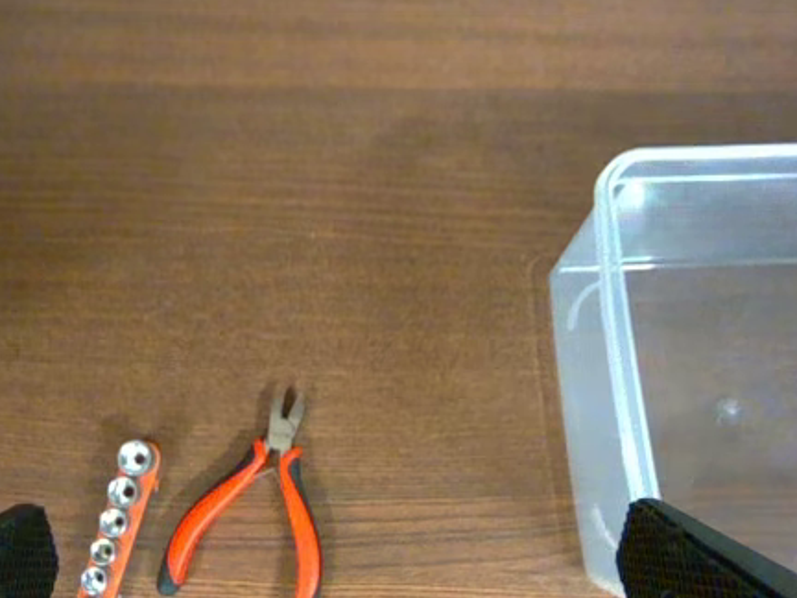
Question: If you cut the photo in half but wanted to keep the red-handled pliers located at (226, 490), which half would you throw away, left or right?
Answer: right

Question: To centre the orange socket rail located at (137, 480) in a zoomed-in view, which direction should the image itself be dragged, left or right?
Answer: right

